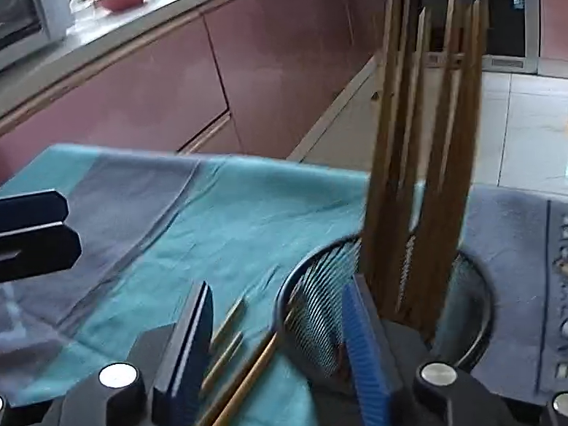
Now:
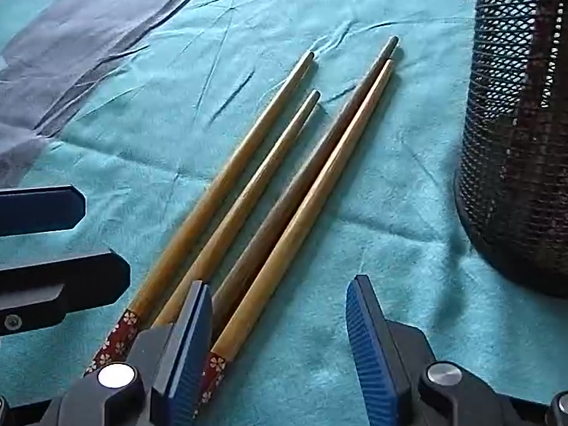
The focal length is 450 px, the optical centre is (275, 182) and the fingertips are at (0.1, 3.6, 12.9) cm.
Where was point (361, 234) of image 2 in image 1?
out of view
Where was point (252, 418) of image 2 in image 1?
out of view
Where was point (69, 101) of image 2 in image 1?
[80, 311]
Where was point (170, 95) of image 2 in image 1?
[150, 321]
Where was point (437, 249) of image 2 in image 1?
out of view
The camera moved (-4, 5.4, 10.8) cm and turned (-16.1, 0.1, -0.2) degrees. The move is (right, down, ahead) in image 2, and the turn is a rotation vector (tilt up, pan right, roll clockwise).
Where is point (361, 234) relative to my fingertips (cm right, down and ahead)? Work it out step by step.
Same point in image 1: out of view, so can't triangulate
Depth ≈ 14.6 cm
Right of the camera = (x − centre x) × depth / focal length = (361 − 275) × 14.6 / 450 = 2.8 cm
Down from the camera = (y − centre y) × depth / focal length = (234 − 182) × 14.6 / 450 = 1.7 cm
Offset = (right, down, depth) − fingertips = (2.8, 1.7, 14.6) − (0.1, 3.6, 12.9) = (2.7, -1.9, 1.7) cm
Between the fingers? no
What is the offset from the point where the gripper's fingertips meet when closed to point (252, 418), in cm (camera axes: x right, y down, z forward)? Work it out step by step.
Same point in image 1: out of view, so can't triangulate
Depth ≈ 11.4 cm
Right of the camera ≈ -0.6 cm
Down from the camera ≈ 6.6 cm
Offset = (right, down, depth) − fingertips = (-0.6, 6.6, 11.4) − (0.1, 3.6, 12.9) = (-0.7, 3.0, -1.5) cm
Between the fingers? no
